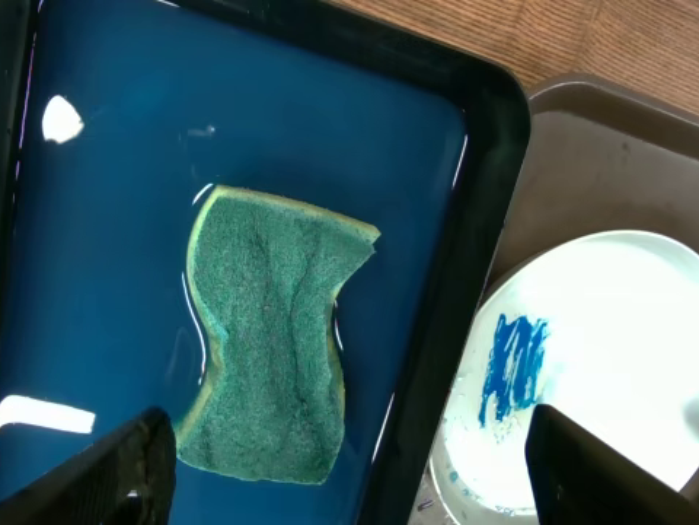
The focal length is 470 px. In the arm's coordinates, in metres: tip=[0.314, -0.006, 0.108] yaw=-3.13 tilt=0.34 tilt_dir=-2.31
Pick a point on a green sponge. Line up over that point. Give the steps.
Green sponge: pixel (278, 250)
Going straight down, the gripper lands at: (294, 302)
Gap right in the image ≈ -0.006 m
Gap up in the image ≈ 0.021 m
Image right, in the arm's axes = (cos(yaw), sin(yaw)) = (cos(-3.13), sin(-3.13)) = (-1.000, -0.012)
Image up, in the arm's axes = (-sin(yaw), cos(yaw)) = (0.012, -1.000)
Move = gap right * image right + gap up * image up = -0.006 * (-1.000, -0.012) + 0.021 * (0.012, -1.000) = (0.006, -0.021) m
New position = tip + move = (0.314, -0.006) + (0.006, -0.021) = (0.320, -0.027) m
Length of the move = sqrt(0.006^2 + (-0.021)^2) = 0.022 m
Lined up before the move (within 0.02 m)? 0.022 >= 0.02, so no
